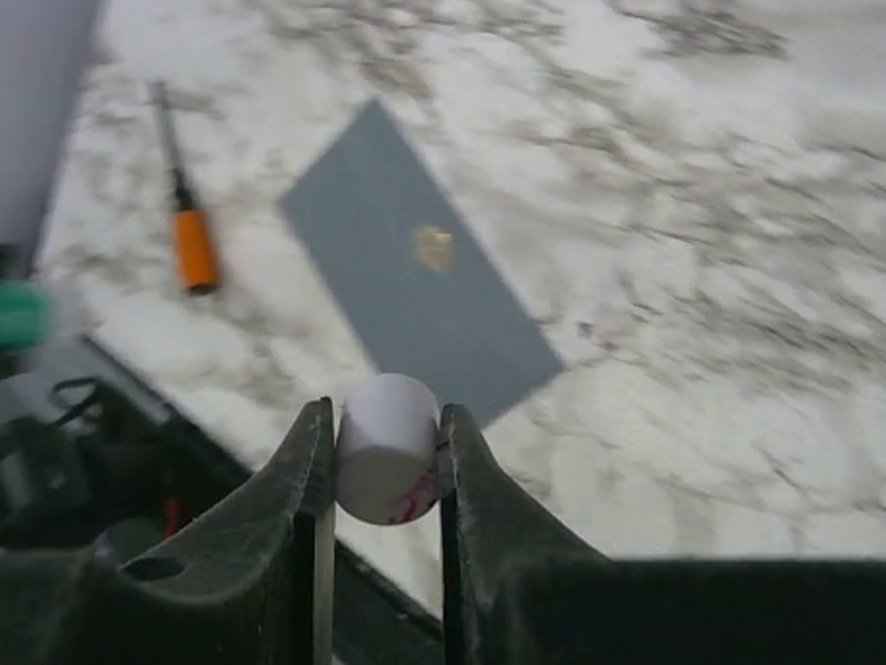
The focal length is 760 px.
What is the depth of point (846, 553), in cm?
36.2
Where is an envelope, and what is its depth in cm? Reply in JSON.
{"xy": [416, 263], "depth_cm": 48.9}
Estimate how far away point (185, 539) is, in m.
0.08
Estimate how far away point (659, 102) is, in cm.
40.6
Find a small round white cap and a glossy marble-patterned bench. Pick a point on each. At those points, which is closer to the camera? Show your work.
Small round white cap: at (387, 457), depth ≈ 12.9 cm
Glossy marble-patterned bench: at (737, 331), depth ≈ 38.6 cm
Depths: 12.9 < 38.6
Answer: small round white cap
